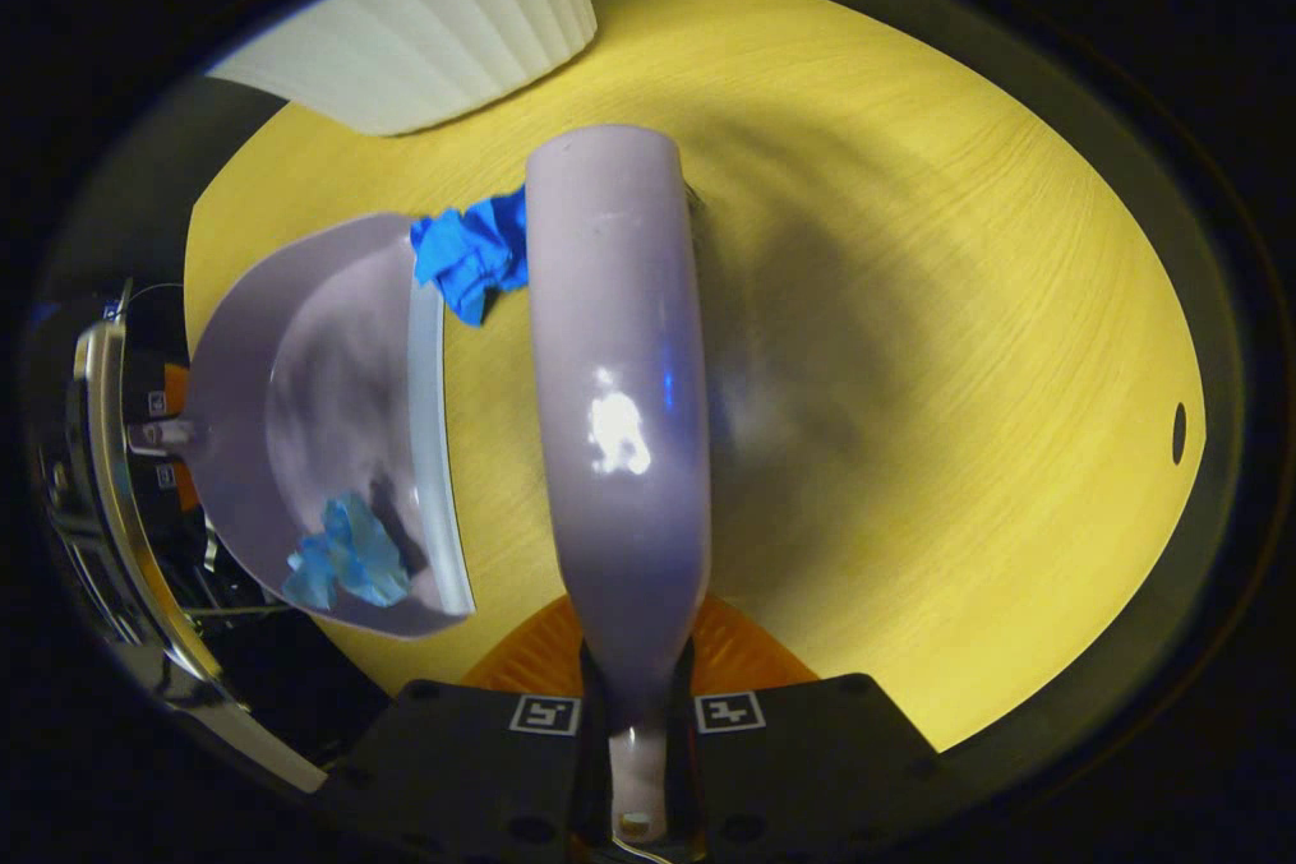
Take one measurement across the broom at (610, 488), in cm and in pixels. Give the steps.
Actual size ≈ 3.4 cm
Edge pixels: (548, 493), (711, 480)
Apparent size = sqrt((711 - 548)^2 + (493 - 480)^2) = 164 px
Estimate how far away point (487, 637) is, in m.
0.19
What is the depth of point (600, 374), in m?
0.07
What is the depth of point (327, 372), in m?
0.18
